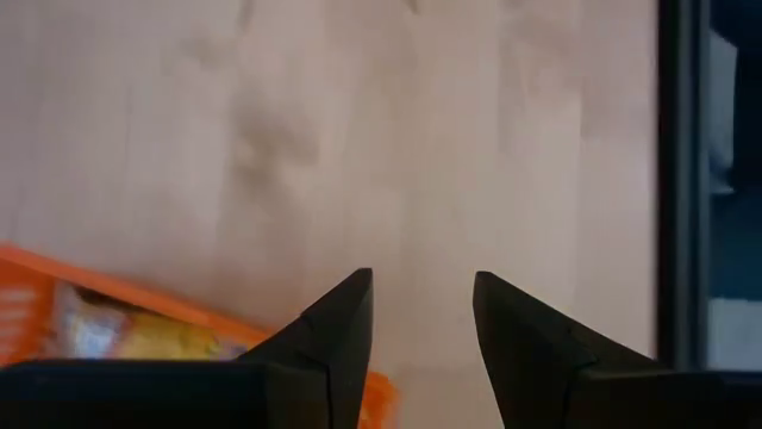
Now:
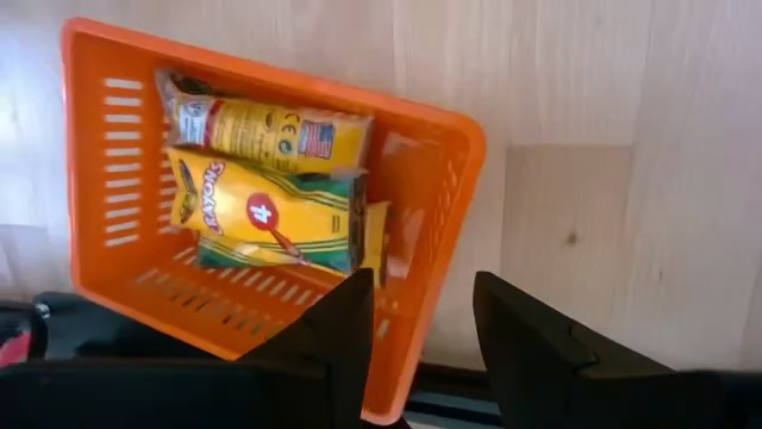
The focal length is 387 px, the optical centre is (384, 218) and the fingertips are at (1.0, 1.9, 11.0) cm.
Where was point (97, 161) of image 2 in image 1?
out of view
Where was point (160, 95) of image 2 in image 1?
[56, 306]
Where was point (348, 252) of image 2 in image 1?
out of view
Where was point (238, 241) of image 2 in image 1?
out of view
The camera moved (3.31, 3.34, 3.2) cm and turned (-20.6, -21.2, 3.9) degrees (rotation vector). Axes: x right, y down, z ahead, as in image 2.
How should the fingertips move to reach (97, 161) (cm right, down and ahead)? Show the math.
In image 1: out of view, so can't triangulate
Depth ≈ 15.1 cm
Right of the camera ≈ -11.4 cm
Down from the camera ≈ -2.2 cm
Offset = (right, down, depth) − fingertips = (-11.4, -2.2, 15.1) − (1.0, 1.9, 11.0) = (-12.4, -4.1, 4.1) cm
If I closed now, would that point be between the fingertips? no
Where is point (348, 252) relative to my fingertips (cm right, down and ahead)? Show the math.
In image 1: out of view, so can't triangulate
Depth ≈ 14.9 cm
Right of the camera = (x − centre x) × depth ÷ focal length = (348 − 384) × 14.9 ÷ 387 = -1.4 cm
Down from the camera = (y − centre y) × depth ÷ focal length = (252 − 218) × 14.9 ÷ 387 = 1.3 cm
Offset = (right, down, depth) − fingertips = (-1.4, 1.3, 14.9) − (1.0, 1.9, 11.0) = (-2.4, -0.6, 3.9) cm
If I closed now, would that point be between the fingertips? no
